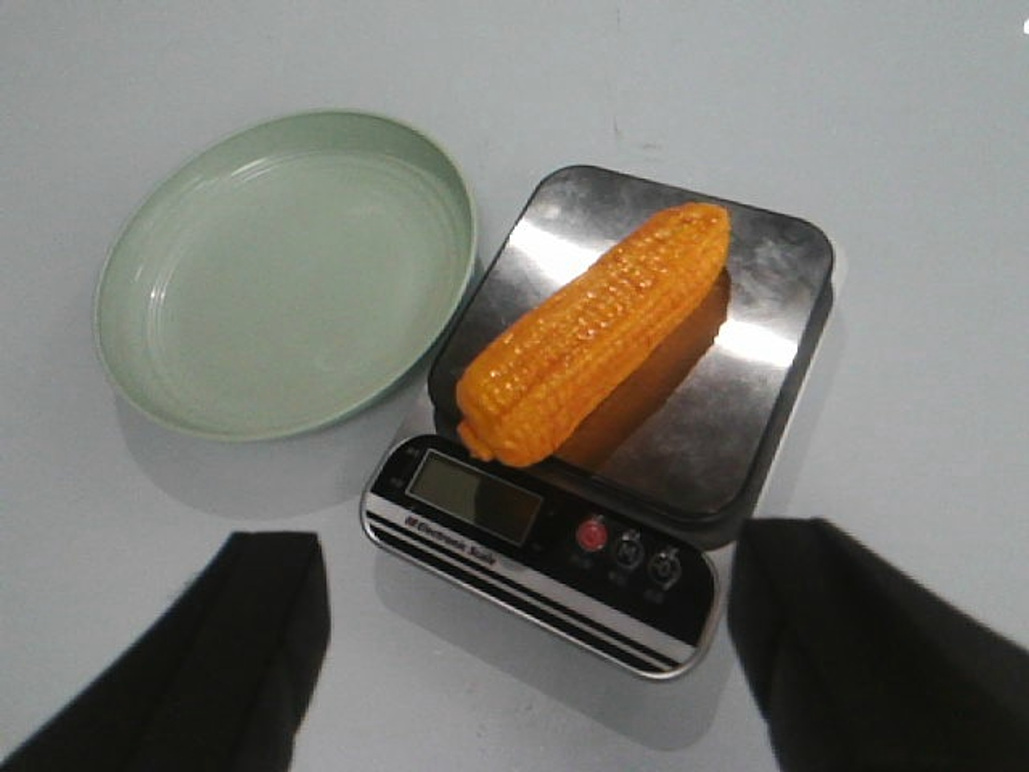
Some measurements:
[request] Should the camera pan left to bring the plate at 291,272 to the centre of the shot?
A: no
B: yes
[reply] B
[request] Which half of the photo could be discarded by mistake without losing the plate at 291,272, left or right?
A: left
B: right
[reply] B
